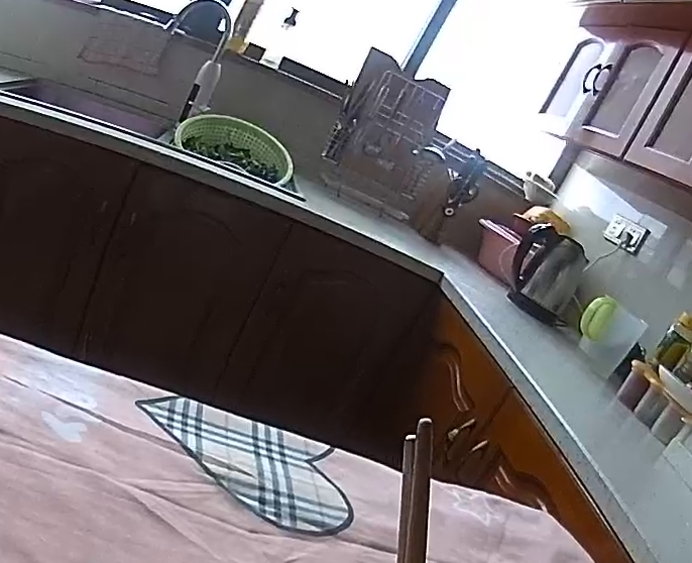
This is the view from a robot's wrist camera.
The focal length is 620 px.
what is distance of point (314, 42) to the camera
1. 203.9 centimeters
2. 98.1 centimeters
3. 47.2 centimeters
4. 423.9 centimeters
1

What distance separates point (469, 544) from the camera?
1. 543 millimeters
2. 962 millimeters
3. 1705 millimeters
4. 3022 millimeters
1

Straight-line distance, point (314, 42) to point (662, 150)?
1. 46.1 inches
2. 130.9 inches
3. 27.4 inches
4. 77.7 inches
1

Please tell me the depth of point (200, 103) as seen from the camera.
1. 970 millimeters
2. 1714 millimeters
2

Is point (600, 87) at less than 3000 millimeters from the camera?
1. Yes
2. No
1

